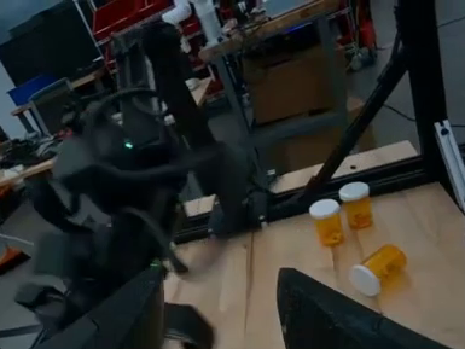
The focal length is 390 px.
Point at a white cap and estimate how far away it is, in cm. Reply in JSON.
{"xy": [364, 279], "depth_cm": 52.1}
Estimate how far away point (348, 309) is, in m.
0.079
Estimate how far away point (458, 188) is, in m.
0.596
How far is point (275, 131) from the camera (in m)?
2.380
